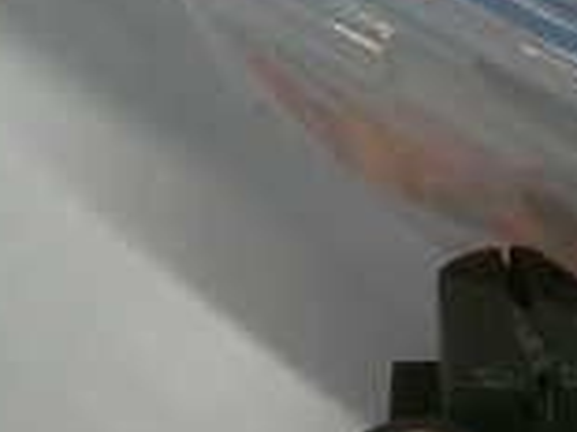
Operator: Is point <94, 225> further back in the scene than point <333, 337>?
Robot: yes
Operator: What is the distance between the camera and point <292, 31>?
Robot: 0.183 metres
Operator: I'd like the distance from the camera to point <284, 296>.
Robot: 0.157 metres
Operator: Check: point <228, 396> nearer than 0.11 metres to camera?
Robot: no
